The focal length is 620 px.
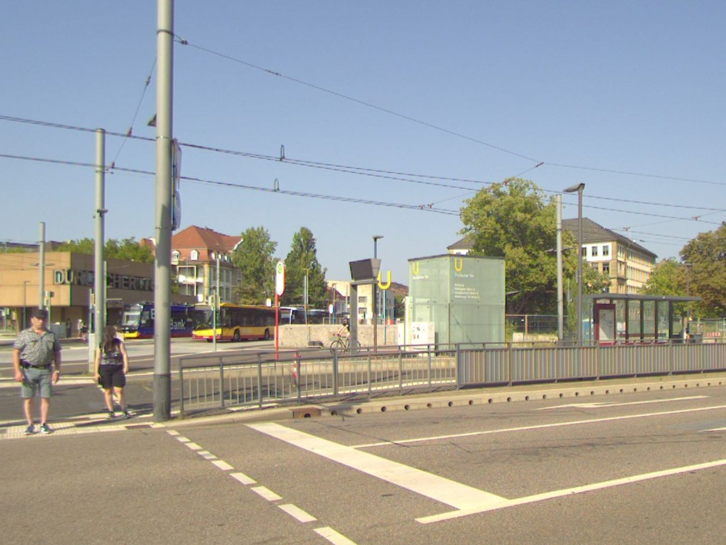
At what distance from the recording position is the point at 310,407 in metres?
10.5

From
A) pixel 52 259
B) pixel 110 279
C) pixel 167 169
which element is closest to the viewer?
pixel 167 169

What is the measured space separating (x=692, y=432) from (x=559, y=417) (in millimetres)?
2067

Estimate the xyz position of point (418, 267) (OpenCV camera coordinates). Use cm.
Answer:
(251, -22, 2762)

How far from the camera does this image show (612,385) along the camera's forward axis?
14151 millimetres

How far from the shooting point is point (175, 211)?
1088 centimetres

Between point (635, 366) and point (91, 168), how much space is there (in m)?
16.7

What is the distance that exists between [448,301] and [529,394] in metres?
13.4

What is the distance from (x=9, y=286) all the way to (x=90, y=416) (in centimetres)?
5603

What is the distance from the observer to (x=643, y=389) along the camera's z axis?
44.7 ft

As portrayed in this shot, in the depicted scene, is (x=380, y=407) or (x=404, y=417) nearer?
(x=404, y=417)

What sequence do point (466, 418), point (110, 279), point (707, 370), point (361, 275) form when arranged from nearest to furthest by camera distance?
1. point (466, 418)
2. point (707, 370)
3. point (361, 275)
4. point (110, 279)

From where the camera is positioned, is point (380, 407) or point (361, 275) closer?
point (380, 407)

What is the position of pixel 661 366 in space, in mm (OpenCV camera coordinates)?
(8270, 2513, 16557)

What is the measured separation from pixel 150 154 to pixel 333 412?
195 inches

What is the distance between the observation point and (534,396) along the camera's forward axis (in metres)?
12.2

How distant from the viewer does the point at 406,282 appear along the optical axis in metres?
28.4

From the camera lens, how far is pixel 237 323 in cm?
5113

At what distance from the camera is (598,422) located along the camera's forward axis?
333 inches

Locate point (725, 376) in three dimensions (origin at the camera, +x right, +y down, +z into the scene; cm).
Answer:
(1008, 276, 1647)

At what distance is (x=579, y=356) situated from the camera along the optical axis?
1462 cm

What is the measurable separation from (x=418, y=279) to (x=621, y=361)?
13118 mm

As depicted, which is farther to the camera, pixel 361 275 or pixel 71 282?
pixel 71 282
